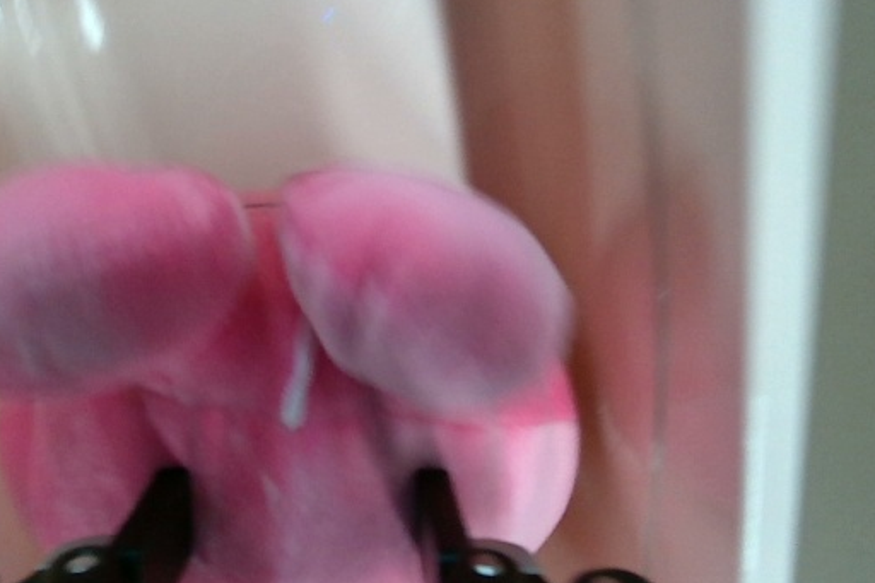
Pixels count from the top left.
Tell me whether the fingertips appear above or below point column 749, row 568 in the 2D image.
above
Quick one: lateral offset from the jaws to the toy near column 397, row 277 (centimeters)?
right: 2.0
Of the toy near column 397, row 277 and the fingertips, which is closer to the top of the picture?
the toy near column 397, row 277
